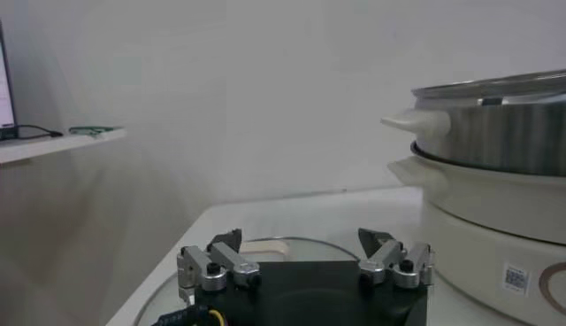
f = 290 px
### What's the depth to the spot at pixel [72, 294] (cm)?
80 cm.

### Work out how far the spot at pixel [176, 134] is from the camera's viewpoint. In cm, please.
67 cm.

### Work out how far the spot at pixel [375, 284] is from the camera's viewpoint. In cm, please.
15 cm.

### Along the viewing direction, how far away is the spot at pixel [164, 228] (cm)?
73 cm.

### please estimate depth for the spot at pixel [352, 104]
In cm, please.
63 cm.

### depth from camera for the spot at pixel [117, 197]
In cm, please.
72 cm.

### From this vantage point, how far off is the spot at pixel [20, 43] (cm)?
64 cm.

